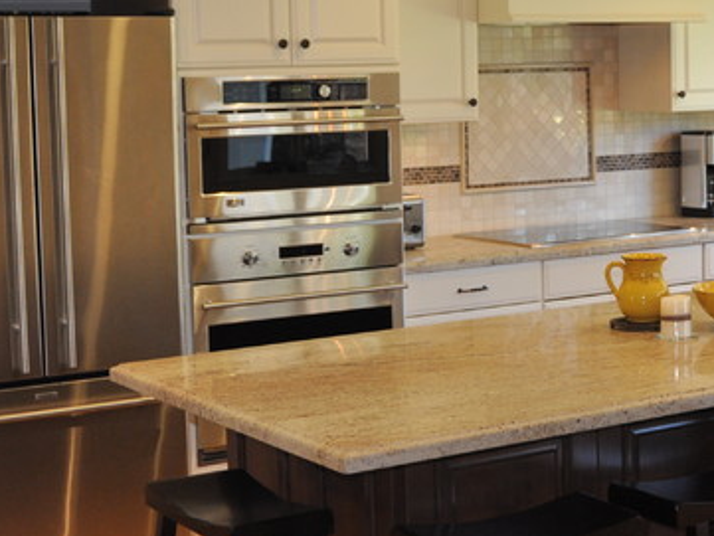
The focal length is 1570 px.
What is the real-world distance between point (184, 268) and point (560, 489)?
1.87m

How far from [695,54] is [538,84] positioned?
2.09ft

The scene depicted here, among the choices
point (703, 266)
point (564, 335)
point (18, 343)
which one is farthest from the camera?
point (703, 266)

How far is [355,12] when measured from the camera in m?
5.12

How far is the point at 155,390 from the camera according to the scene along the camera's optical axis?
3444mm

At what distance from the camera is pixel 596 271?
5.63m

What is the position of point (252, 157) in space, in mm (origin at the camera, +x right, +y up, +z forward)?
(-320, 345, 4972)

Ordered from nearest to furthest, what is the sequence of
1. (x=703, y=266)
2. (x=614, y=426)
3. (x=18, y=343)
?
(x=614, y=426) → (x=18, y=343) → (x=703, y=266)

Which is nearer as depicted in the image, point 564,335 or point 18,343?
point 564,335

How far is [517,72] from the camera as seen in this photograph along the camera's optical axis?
6.09m

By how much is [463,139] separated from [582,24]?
2.31ft

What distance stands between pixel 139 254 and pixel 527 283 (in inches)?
55.0

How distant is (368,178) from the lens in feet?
16.9

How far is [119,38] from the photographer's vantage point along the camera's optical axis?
4.74m

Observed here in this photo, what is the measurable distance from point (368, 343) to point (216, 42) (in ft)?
4.79

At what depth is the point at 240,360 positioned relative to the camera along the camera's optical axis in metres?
3.66

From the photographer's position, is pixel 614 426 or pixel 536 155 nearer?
pixel 614 426

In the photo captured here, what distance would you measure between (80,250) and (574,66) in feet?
7.73

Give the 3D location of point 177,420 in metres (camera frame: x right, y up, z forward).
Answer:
(-0.54, -0.46, 4.93)

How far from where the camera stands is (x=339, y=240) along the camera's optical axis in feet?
16.7

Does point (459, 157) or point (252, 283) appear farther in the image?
point (459, 157)

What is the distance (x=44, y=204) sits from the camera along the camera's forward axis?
4.69m

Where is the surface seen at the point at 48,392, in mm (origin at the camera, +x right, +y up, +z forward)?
(-883, -358, 4776)
